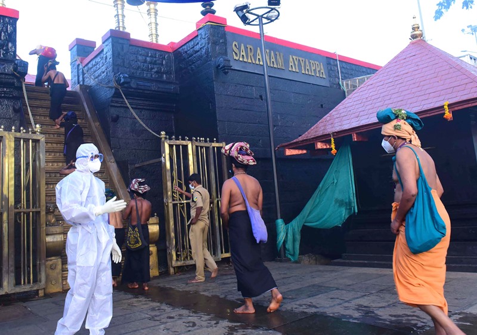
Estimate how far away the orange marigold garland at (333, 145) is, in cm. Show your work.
Edge pixels: (332, 134), (332, 155)
Real span ≈ 36.5 cm
Span in pixels = 155 − 134 = 21 px
Focal length ≈ 410 px
Distance from the camera = focal length × real span / span in pixels = 410 × 36.5 / 21 = 712.6 cm
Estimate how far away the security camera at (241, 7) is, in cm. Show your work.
Edge pixels: (233, 9), (249, 5)
Real span ≈ 33.0 cm
Span in pixels = √((249 − 233)² + (9 − 5)²) = 16 px
Distance from the camera = focal length × real span / span in pixels = 410 × 33.0 / 16 = 845.6 cm
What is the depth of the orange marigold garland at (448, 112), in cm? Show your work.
Edge pixels: (445, 101), (448, 120)
Real span ≈ 27.9 cm
Span in pixels = √((448 − 445)² + (120 − 101)²) = 19 px
Distance from the camera = focal length × real span / span in pixels = 410 × 27.9 / 19 = 602.1 cm
